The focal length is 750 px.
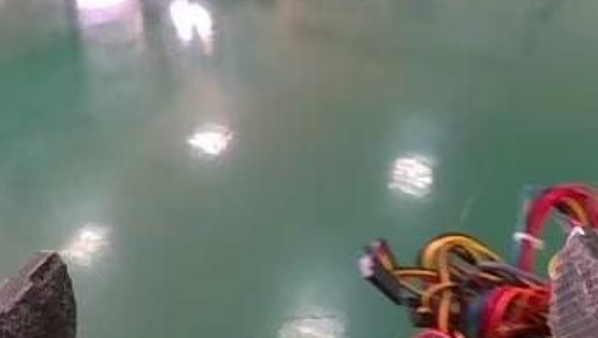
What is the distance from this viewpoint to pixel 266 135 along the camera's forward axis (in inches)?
100.31

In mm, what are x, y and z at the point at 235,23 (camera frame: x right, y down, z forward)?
(-290, -650, 3392)

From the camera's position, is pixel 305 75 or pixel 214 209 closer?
pixel 214 209

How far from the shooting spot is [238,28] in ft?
10.954

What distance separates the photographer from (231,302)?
6.133 ft

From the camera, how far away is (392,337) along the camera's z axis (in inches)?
68.29

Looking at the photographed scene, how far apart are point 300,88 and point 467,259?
2448mm

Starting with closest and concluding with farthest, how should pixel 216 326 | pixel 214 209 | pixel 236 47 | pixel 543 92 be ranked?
pixel 216 326
pixel 214 209
pixel 543 92
pixel 236 47

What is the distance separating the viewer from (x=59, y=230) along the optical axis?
7.143ft

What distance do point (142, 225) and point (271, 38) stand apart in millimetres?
1331

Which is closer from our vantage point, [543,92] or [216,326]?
[216,326]

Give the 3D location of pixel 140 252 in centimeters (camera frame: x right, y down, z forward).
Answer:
(-44.2, 23.3, 206.5)

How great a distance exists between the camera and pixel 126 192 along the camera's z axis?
232.4 centimetres

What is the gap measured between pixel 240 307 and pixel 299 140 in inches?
31.36

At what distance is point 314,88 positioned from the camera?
9.239 ft

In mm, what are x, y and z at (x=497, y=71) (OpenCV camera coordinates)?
(719, -353, 2805)

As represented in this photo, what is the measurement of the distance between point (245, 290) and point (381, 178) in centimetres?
60.6

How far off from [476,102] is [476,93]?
0.060 metres

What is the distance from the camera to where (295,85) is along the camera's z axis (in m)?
2.846

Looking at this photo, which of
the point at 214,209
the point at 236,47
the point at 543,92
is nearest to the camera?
the point at 214,209

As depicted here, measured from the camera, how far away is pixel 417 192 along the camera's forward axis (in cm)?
221.4

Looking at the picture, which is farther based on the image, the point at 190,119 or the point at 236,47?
the point at 236,47

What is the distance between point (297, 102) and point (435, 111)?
487 mm
